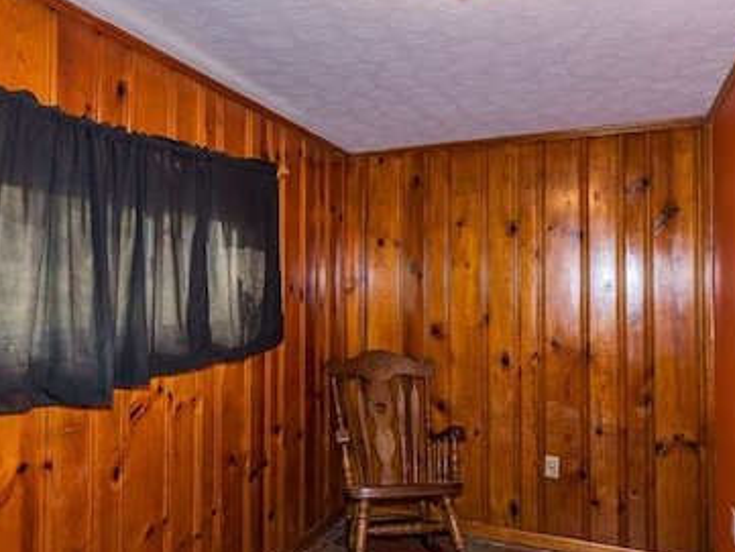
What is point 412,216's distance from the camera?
3.70 m

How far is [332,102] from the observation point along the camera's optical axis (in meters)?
2.80

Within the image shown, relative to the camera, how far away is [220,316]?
249cm

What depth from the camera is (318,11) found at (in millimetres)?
1870

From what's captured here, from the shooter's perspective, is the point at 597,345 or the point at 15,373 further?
the point at 597,345

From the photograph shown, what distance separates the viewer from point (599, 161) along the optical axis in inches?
130

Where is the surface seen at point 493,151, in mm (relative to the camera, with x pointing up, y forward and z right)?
(728, 3509, 736)

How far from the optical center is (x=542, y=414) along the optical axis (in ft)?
11.1

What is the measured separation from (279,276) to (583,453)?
75.8 inches

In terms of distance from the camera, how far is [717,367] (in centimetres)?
295

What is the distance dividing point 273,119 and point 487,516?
2542 mm

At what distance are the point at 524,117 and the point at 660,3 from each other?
3.91ft

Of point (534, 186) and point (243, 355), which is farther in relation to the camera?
point (534, 186)

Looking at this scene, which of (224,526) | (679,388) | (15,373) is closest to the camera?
(15,373)

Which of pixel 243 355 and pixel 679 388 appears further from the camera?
pixel 679 388

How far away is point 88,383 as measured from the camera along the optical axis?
180cm

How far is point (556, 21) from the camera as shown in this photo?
1972mm

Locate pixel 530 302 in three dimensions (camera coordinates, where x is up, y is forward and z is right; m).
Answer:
(-0.15, 3.41, 0.93)

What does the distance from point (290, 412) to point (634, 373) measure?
6.07ft

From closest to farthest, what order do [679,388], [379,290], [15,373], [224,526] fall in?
1. [15,373]
2. [224,526]
3. [679,388]
4. [379,290]

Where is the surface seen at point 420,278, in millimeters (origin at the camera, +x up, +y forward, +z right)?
(-15, 3676, 323)

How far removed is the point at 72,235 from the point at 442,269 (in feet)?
7.51

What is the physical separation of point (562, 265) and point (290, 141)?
5.44 ft
